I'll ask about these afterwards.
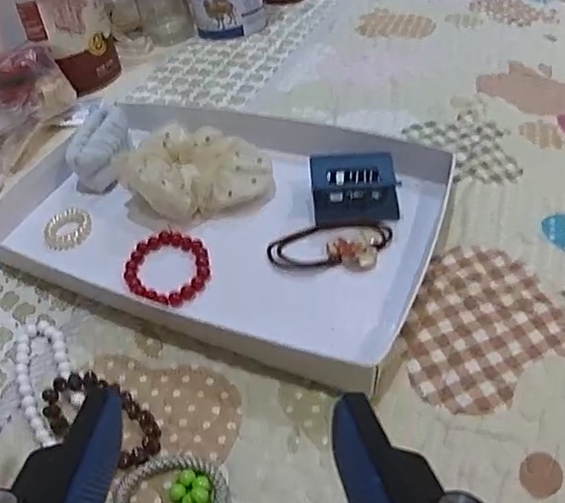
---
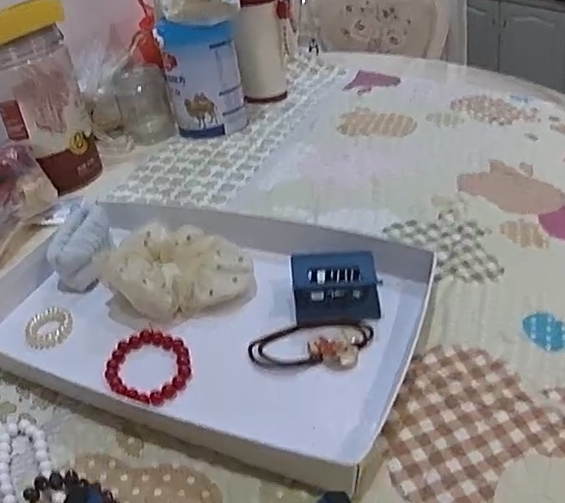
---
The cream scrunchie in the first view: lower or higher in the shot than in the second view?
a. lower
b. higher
b
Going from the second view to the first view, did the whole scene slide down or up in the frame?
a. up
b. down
a
